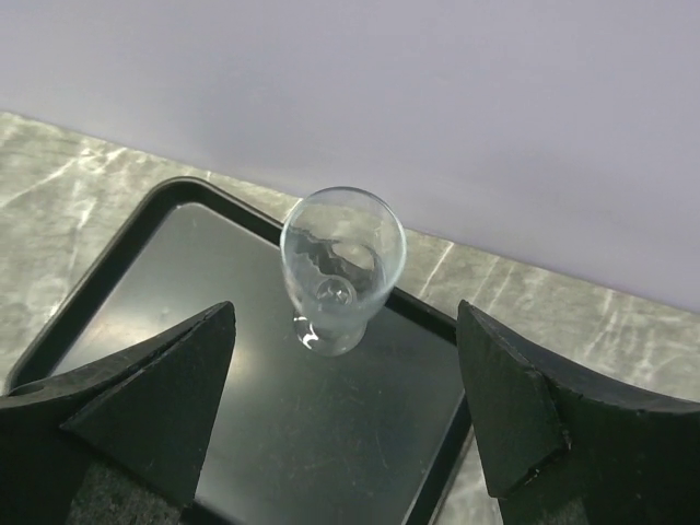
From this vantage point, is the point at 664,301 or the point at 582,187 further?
the point at 664,301

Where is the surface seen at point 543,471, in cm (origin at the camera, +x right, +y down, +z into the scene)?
(3.3, 3.8, 7.7)

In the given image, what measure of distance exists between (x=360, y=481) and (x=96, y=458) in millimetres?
318

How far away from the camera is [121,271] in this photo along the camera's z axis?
37.5 centimetres

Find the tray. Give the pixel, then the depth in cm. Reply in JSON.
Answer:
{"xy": [164, 283], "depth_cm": 37.8}

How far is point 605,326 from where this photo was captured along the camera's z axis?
404 millimetres

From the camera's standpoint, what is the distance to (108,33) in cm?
26.6

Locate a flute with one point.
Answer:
[341,257]

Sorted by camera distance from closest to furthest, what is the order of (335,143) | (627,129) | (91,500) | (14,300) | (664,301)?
(91,500)
(627,129)
(335,143)
(14,300)
(664,301)

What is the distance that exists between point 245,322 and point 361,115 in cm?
20.4

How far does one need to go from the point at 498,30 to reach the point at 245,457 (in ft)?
1.13

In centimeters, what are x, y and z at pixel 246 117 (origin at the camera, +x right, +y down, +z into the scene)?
(-8.2, -10.5, 31.6)

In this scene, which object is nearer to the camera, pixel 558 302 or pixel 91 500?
pixel 91 500

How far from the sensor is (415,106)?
0.835 ft

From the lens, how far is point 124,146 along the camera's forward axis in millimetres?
411

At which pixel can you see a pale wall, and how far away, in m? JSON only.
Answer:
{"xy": [439, 98], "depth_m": 0.243}

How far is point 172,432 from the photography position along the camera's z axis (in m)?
0.10

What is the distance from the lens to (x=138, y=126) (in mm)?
370

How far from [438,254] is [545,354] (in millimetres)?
316

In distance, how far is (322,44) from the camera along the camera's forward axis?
22.9 centimetres
